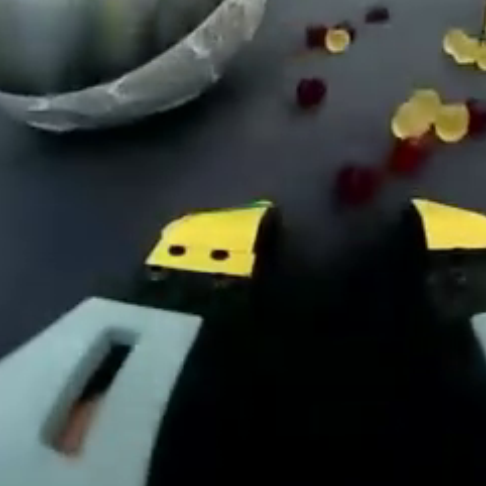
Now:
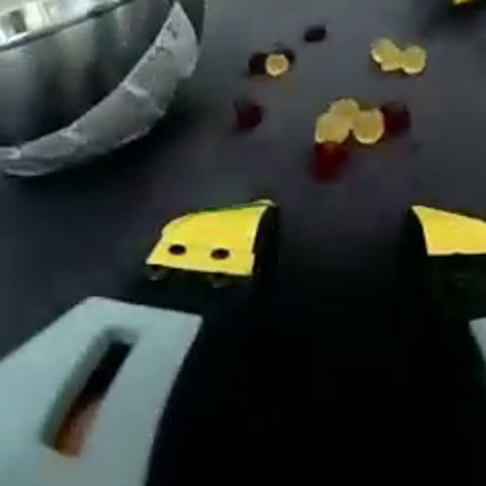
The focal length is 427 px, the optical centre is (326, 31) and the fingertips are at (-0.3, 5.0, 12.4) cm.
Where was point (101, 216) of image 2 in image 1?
[136, 191]
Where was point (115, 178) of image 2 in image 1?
[154, 146]
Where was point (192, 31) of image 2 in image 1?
out of view
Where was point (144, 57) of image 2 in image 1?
[215, 11]
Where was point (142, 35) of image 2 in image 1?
out of view
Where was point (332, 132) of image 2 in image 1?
[412, 125]
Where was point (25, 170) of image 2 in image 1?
[49, 124]
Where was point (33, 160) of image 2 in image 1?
[63, 114]
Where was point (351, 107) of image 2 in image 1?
[433, 99]
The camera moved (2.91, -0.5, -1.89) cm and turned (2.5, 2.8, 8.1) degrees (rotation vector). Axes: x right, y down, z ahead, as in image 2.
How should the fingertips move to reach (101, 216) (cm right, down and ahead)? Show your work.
In image 1: (136, 191)
Lens distortion: too large to triangulate
Depth by eye: about 15.9 cm
Right of the camera: about -10.1 cm
Down from the camera: about 8.3 cm
Offset = (right, down, depth) - fingertips = (-10.1, 8.3, 15.9) - (-0.3, 5.0, 12.4) = (-9.8, 3.3, 3.5) cm
If I closed now, would that point be between the fingertips? no
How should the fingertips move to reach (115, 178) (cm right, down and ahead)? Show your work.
In image 1: (154, 146)
Lens distortion: too large to triangulate
Depth by eye: about 19.1 cm
Right of the camera: about -10.8 cm
Down from the camera: about 7.6 cm
Offset = (right, down, depth) - fingertips = (-10.8, 7.6, 19.1) - (-0.3, 5.0, 12.4) = (-10.5, 2.6, 6.7) cm
If I closed now, would that point be between the fingertips? no
